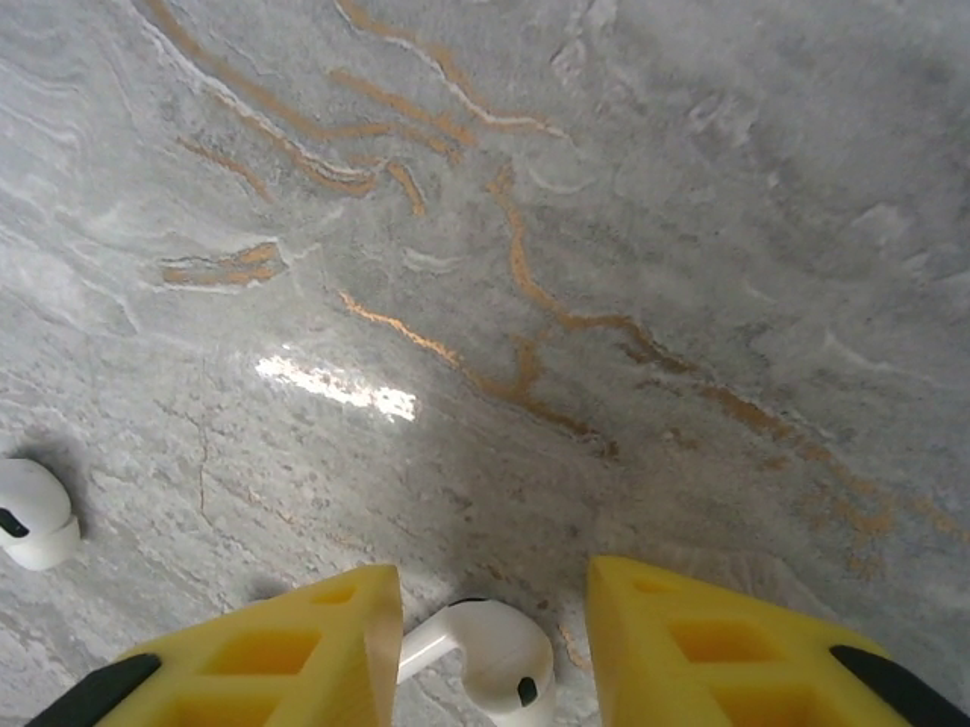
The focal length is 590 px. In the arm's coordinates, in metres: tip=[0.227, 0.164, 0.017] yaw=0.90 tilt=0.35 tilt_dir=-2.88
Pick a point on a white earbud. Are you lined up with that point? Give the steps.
White earbud: at (506, 674)
Where the gripper would land: (502, 570)
Gap right in the picture ≈ 0.004 m
Gap up in the picture ≈ -0.010 m
Picture right, in the arm's axes = (cos(yaw), sin(yaw)) = (cos(0.90), sin(0.90)) = (0.622, 0.783)
Picture up, in the arm's axes = (-sin(yaw), cos(yaw)) = (-0.783, 0.622)
Move = gap right * picture right + gap up * picture up = 0.004 * (0.622, 0.783) + (-0.010) * (-0.783, 0.622) = (0.010, -0.003) m
Goal = tip + move = (0.227, 0.164) + (0.010, -0.003) = (0.237, 0.161) m
Distance to move = sqrt(0.010^2 + (-0.003)^2) = 0.010 m
Lined up (within 0.02 m)? 0.010 < 0.02, so yes
